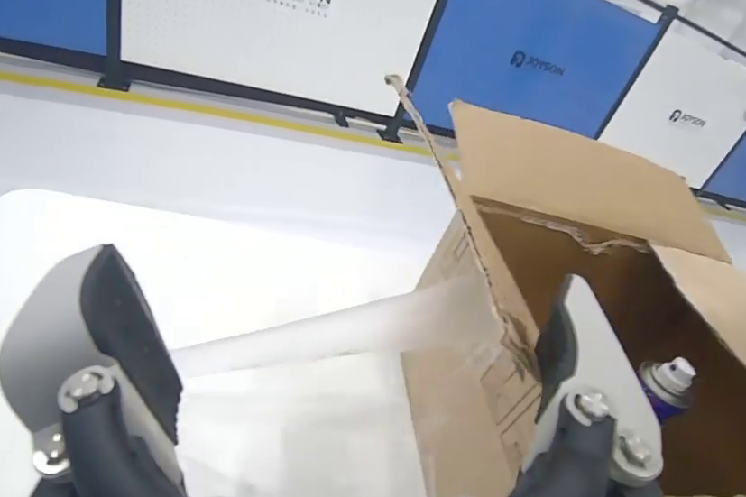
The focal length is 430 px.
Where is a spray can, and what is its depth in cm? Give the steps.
Position in the image: (667, 383)
Endpoints: (661, 363), (684, 411)
Apparent size = √((684 - 661)² + (411 - 363)²) = 53 px
Actual size ≈ 4.0 cm
Distance = focal length · actual size / apparent size = 430 · 4.0 / 53 = 32.5 cm
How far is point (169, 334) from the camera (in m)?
0.359
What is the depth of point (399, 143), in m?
2.423
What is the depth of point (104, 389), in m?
0.078
